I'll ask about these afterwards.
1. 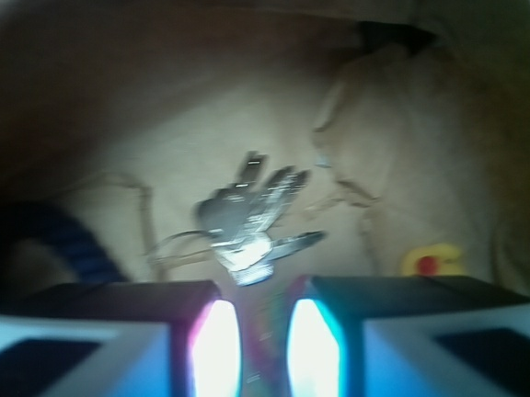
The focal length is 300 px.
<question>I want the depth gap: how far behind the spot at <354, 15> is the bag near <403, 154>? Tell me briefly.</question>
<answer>Looks like 50 mm.</answer>
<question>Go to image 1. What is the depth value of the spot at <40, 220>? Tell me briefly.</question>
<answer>151 mm from the camera.</answer>
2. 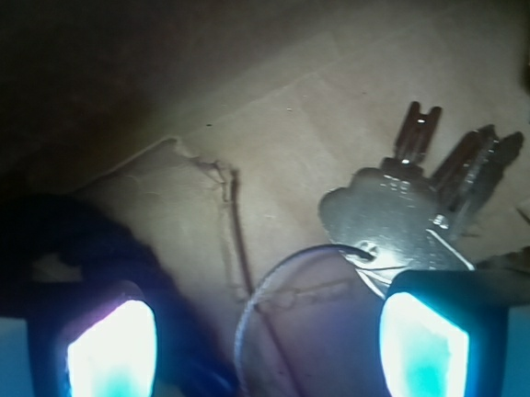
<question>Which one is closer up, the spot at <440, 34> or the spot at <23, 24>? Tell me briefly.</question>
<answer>The spot at <23, 24> is closer.</answer>
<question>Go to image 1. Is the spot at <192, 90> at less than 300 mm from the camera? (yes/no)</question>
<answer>yes</answer>
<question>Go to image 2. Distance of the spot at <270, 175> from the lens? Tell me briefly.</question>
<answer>Estimated at 95 mm.</answer>
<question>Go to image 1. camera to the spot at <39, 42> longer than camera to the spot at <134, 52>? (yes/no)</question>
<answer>no</answer>
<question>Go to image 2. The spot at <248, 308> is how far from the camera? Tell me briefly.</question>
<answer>89 mm from the camera.</answer>
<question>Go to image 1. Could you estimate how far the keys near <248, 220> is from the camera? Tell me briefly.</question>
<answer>Approximately 161 mm.</answer>
